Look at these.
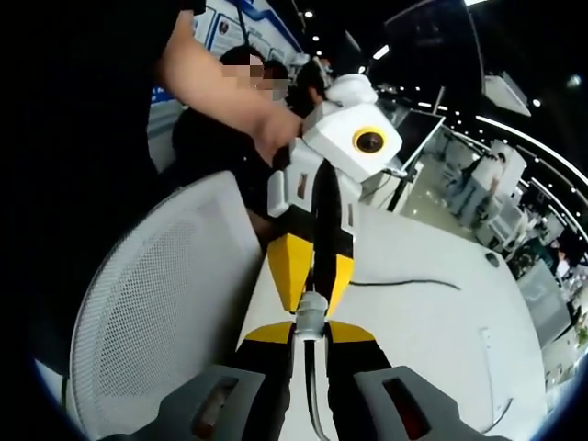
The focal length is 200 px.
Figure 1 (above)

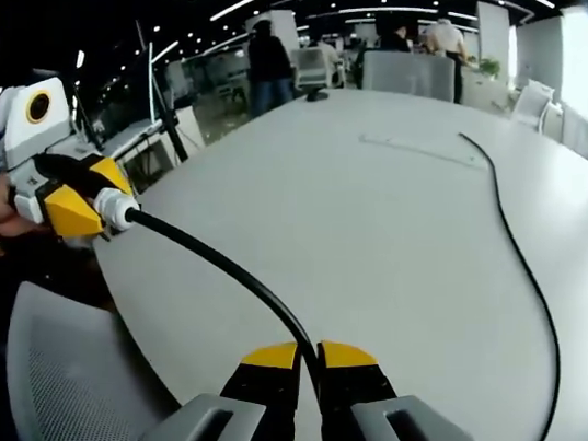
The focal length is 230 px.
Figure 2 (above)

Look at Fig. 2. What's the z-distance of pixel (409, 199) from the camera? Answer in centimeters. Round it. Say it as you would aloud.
thirty-two centimetres

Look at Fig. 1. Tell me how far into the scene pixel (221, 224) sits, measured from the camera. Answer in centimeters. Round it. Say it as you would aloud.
thirty centimetres

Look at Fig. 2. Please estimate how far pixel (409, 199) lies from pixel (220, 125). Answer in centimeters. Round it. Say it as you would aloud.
three hundred ninety-four centimetres

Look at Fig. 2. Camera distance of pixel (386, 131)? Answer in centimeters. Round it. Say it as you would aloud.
fifty-three centimetres

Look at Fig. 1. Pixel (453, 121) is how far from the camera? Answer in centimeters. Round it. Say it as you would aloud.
three hundred twenty-seven centimetres

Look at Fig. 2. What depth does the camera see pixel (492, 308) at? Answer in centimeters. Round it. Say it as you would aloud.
seventeen centimetres

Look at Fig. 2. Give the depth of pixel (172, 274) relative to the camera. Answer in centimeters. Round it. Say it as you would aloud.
thirty centimetres

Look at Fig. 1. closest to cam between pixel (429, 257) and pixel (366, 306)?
pixel (366, 306)

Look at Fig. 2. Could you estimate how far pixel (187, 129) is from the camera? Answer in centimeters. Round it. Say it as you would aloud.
one hundred seventy-six centimetres

